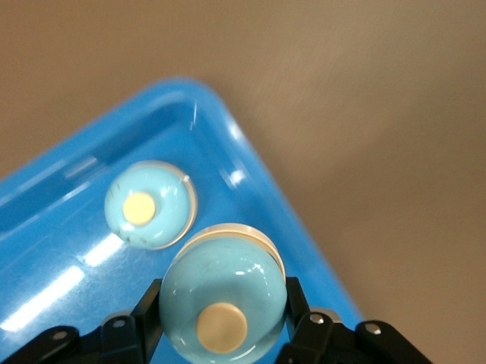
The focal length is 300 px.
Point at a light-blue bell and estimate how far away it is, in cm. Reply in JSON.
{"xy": [222, 299], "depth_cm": 11.7}
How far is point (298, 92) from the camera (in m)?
0.23
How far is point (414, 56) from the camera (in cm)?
23.6
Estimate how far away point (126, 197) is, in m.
0.19
